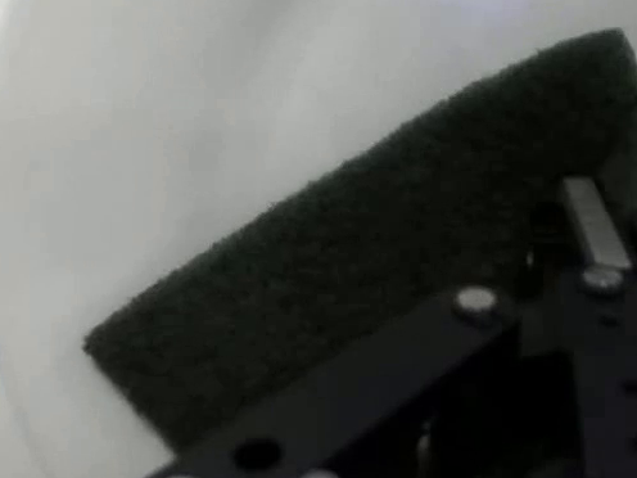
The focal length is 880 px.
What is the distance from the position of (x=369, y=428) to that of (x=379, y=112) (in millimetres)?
88

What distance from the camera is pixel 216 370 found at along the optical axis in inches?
7.10

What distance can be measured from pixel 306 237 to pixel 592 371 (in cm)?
8.4

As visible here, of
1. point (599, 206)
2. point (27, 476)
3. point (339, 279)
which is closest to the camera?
point (599, 206)

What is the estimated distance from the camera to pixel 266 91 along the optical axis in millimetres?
171

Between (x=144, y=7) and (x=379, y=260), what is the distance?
64mm

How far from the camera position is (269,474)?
94mm

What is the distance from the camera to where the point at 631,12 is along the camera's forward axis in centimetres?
16.5

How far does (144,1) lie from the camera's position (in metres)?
0.157

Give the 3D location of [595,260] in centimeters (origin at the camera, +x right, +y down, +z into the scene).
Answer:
(4.3, 0.3, 13.4)

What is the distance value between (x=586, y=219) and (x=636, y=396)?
0.188 ft

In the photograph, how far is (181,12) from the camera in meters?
0.160

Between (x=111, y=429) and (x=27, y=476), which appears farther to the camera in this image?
(x=27, y=476)

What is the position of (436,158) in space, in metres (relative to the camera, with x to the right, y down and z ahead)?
(0.023, -0.015, 0.167)

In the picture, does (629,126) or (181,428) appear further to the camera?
(181,428)

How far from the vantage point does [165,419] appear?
18.3 centimetres

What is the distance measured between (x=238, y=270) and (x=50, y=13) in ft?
0.192

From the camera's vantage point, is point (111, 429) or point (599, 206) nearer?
point (599, 206)

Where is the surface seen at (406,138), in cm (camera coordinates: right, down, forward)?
(1.7, -1.9, 16.7)

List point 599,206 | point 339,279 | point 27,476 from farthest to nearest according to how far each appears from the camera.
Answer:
point 27,476, point 339,279, point 599,206

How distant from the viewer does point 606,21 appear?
0.545 ft

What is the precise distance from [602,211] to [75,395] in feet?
0.359

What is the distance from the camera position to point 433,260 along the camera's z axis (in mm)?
171
